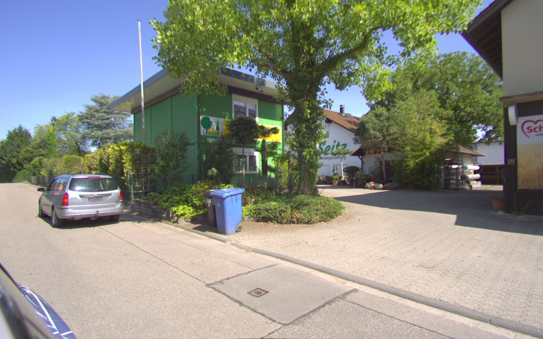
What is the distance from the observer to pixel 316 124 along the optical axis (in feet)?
30.7

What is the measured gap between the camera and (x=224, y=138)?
13.6 m

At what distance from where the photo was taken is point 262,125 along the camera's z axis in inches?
649

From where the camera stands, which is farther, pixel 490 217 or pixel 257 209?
pixel 490 217

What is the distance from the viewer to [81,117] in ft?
182

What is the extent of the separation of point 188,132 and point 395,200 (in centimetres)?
1111

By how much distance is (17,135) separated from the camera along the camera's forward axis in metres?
70.0

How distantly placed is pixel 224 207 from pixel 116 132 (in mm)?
55927

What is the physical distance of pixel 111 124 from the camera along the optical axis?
55.9m

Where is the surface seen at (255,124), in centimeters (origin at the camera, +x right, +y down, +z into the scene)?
(-55, -205, 1342)

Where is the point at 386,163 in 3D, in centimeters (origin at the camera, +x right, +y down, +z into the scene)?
(916, -39, 2164)

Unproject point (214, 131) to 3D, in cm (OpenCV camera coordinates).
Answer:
(-263, -182, 1419)

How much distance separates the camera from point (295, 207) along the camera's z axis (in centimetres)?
824

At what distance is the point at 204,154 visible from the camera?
13748 mm

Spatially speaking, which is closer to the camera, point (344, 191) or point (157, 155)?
point (157, 155)

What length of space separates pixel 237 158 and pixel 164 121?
5949 mm

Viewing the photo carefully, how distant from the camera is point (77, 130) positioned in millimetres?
58575

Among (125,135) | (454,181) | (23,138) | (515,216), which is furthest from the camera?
(23,138)

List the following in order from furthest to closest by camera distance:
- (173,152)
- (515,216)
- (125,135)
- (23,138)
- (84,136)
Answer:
(23,138) > (125,135) > (84,136) > (173,152) > (515,216)

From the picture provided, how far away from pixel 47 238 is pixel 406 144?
20035 millimetres

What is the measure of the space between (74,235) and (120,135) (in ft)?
179

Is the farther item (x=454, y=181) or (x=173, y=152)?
(x=454, y=181)

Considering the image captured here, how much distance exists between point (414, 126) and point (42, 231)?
20345 mm
